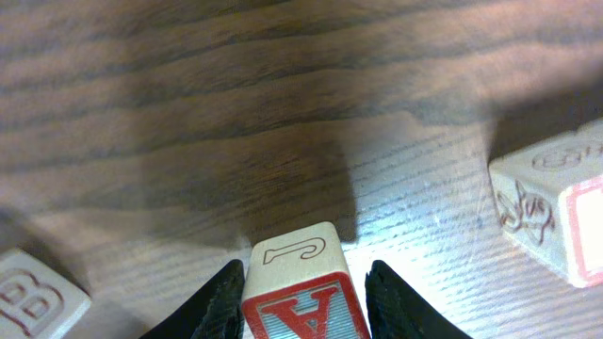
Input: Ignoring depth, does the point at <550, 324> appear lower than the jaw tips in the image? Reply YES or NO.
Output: YES
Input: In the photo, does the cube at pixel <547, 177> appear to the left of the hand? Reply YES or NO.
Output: NO
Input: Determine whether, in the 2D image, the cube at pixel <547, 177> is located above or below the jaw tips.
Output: above
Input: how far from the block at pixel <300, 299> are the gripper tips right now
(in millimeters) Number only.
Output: 16
